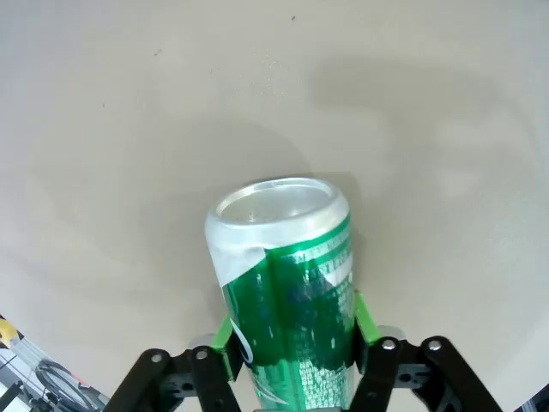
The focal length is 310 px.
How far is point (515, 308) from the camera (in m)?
0.145
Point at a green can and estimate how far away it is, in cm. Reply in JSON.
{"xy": [283, 257], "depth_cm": 9.3}
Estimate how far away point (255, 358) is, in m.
0.108
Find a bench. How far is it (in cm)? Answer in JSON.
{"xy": [129, 103], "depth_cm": 13.5}
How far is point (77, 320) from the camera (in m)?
0.215
